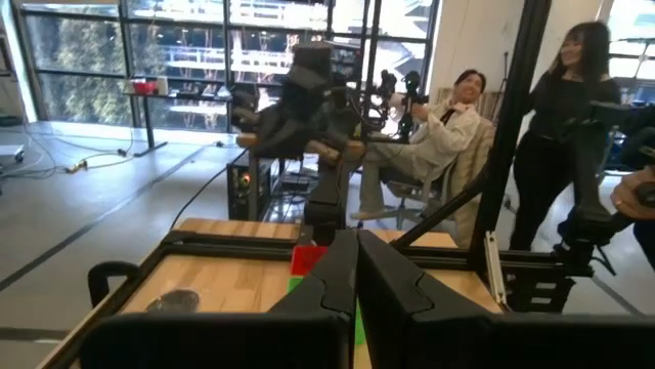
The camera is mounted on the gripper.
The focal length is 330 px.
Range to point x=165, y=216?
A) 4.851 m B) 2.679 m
B
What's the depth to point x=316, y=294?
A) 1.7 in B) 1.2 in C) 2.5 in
C
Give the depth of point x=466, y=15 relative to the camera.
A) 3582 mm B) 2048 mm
A
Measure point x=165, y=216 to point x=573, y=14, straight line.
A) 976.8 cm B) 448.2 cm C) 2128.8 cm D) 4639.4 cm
B
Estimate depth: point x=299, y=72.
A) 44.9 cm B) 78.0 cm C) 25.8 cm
A
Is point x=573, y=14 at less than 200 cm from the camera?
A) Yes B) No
B
